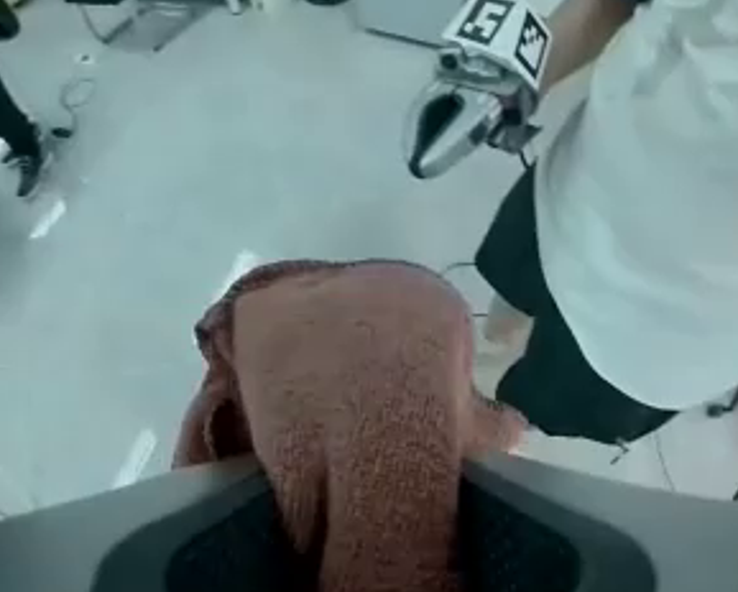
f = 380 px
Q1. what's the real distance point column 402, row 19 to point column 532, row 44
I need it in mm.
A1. 1819mm.

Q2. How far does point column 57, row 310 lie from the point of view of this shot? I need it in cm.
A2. 131.8cm.

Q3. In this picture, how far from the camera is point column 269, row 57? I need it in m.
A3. 1.816m.

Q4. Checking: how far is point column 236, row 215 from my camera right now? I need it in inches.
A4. 58.2in.

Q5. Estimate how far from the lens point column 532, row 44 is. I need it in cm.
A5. 30.8cm.

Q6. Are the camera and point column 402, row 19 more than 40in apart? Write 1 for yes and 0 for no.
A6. 1

